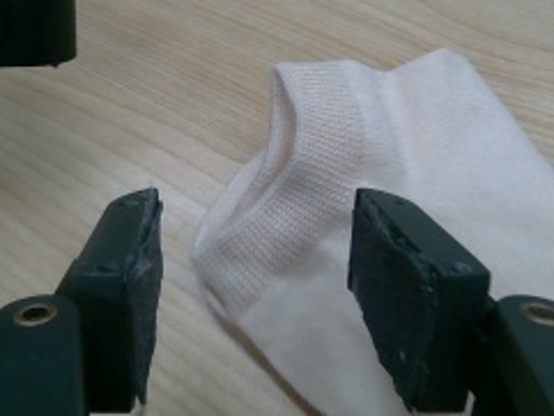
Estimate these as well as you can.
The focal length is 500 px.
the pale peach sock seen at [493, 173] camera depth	131mm
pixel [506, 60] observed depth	168mm
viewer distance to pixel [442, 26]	178mm
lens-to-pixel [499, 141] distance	146mm
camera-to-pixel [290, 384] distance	125mm
